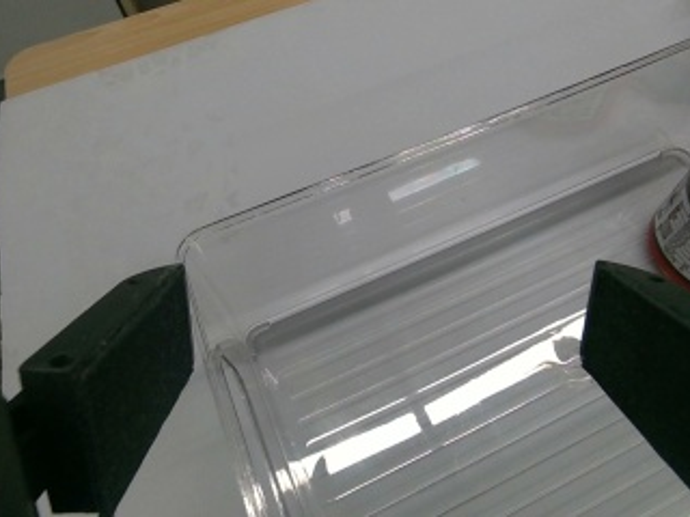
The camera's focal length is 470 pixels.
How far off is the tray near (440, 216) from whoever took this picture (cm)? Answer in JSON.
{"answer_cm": 24.3}
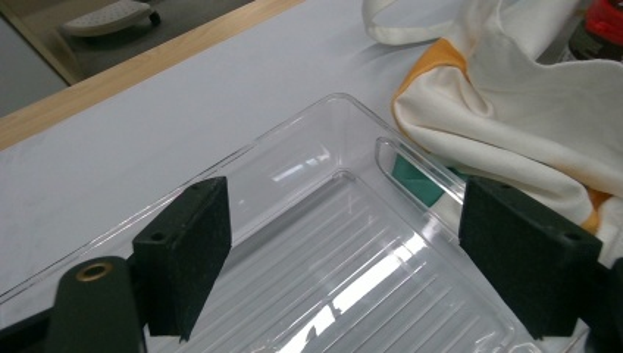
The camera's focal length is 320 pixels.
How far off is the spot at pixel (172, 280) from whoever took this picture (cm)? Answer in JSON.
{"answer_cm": 6.7}
